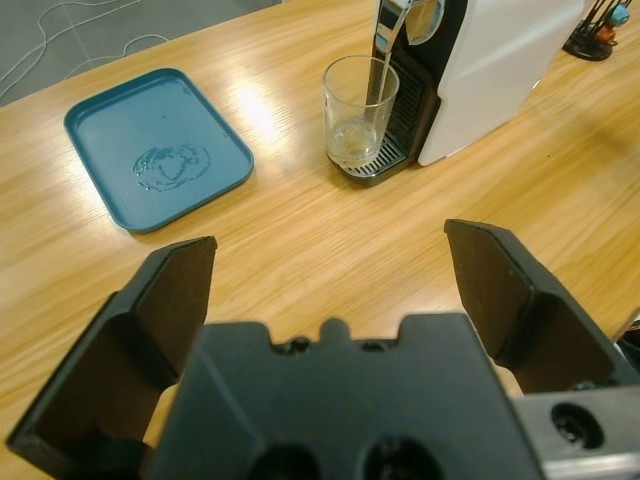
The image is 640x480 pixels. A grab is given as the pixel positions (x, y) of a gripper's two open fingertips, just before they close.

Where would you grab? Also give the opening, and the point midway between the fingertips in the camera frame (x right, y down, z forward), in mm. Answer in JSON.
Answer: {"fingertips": [[206, 119], [225, 111]], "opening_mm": 28, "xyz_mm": [-149, -194, 399]}

